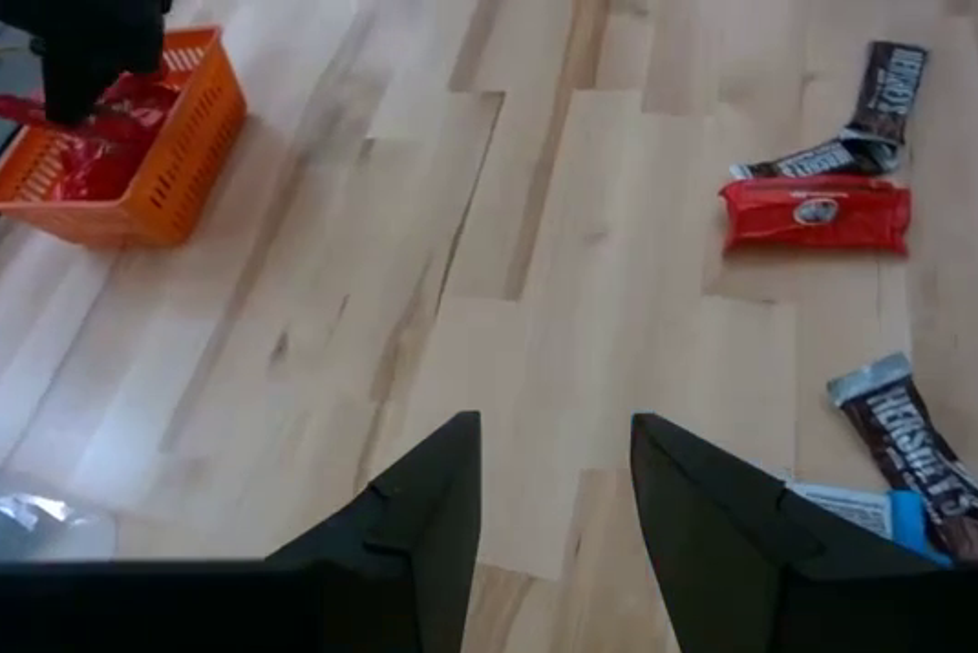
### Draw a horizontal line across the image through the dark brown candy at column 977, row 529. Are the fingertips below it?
no

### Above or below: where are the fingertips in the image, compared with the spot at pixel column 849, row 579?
above

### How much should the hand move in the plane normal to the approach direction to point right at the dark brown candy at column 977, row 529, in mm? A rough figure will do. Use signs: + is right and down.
(159, 82)

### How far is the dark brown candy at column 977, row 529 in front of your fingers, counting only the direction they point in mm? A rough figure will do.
78

